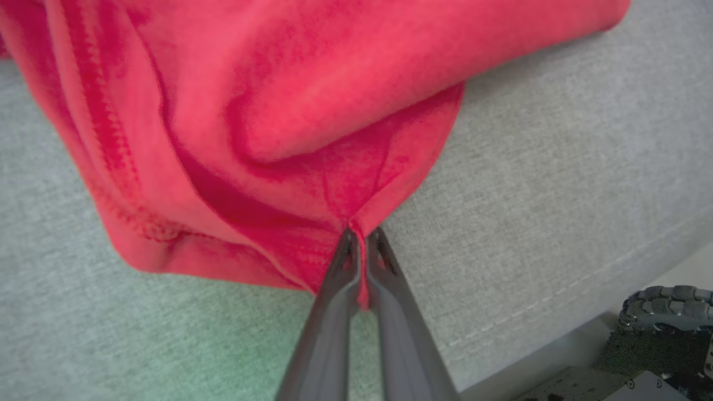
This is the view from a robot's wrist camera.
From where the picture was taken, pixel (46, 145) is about 0.09 meters away.
